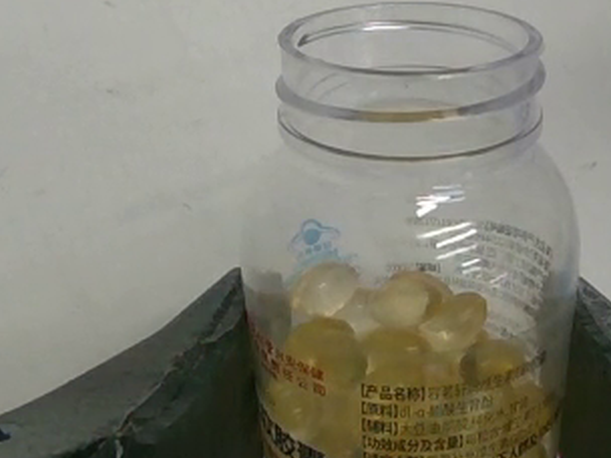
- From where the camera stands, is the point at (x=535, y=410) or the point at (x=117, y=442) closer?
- The point at (x=117, y=442).
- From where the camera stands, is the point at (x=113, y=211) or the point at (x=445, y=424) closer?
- The point at (x=445, y=424).
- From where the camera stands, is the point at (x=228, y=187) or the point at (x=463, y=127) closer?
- The point at (x=463, y=127).
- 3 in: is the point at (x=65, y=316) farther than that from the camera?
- Yes.
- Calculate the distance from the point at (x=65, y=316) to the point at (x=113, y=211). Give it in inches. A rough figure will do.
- 1 in.
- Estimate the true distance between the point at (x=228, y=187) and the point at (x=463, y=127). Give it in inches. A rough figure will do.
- 5 in.
